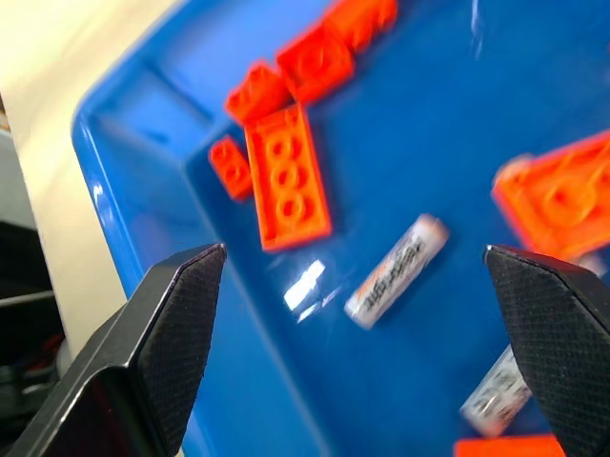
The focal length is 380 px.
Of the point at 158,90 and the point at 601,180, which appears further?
the point at 158,90

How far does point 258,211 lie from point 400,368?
0.088m

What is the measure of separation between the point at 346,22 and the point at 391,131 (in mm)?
61

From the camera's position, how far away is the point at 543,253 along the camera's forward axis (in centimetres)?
12.1

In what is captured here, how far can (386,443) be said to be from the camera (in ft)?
0.435

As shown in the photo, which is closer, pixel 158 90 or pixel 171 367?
pixel 171 367

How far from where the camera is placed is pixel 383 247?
0.512ft

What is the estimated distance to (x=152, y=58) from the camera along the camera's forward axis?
16.8 centimetres

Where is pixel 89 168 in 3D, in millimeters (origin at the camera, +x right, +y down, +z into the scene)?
(-92, -26, 163)

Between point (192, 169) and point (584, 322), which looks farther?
point (192, 169)

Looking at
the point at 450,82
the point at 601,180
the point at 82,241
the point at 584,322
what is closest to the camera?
the point at 584,322

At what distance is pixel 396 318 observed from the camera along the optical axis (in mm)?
145

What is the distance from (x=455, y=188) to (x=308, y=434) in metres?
0.111

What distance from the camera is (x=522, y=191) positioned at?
0.128 meters

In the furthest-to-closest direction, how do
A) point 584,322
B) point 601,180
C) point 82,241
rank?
point 82,241, point 601,180, point 584,322

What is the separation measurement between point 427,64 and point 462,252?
90mm

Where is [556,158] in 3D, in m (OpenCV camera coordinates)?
(0.087, -0.024, 0.126)

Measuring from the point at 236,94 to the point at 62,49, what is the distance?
0.204m

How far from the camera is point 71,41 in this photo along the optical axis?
29.3 centimetres

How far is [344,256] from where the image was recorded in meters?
0.161

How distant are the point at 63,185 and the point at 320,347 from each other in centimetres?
20.2

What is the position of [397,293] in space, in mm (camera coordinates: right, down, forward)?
(37, 25, 142)

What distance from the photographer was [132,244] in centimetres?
13.7
